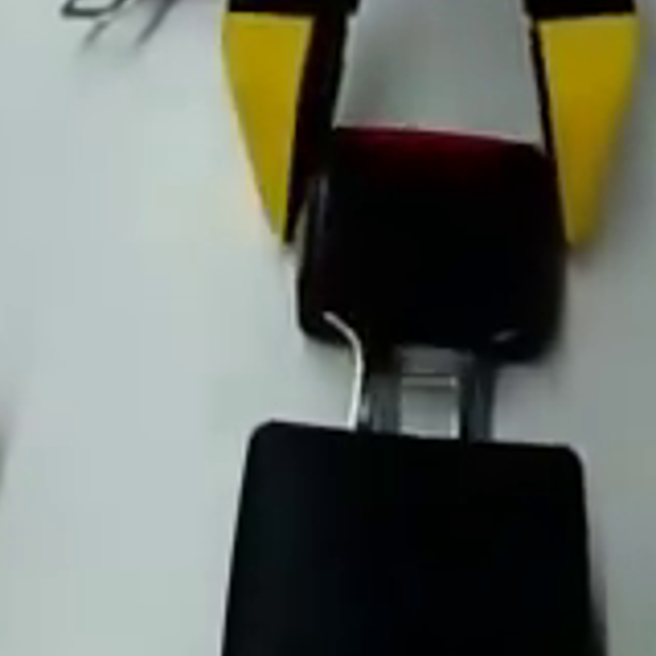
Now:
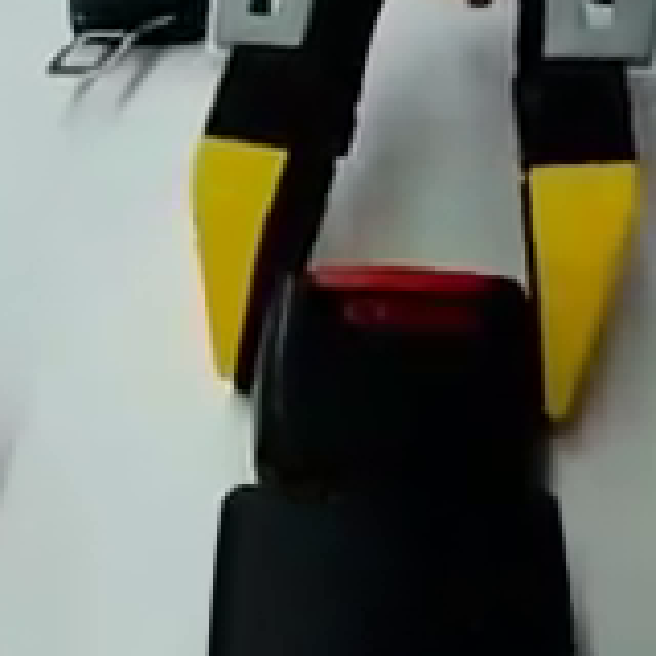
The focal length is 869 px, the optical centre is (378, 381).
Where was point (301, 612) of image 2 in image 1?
[307, 643]
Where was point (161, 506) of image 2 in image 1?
[172, 483]
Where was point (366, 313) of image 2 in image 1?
moved
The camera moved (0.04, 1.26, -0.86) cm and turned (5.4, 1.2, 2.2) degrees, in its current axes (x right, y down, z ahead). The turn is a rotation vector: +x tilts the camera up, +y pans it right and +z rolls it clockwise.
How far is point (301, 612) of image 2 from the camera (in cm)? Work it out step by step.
Match in image 1: (307, 643)
Lens distortion: too large to triangulate
Depth by eye ~ 10.9 cm
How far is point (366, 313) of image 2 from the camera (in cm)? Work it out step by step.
Match in image 1: it moved, so can't triangulate
Depth by eye ~ 15.0 cm
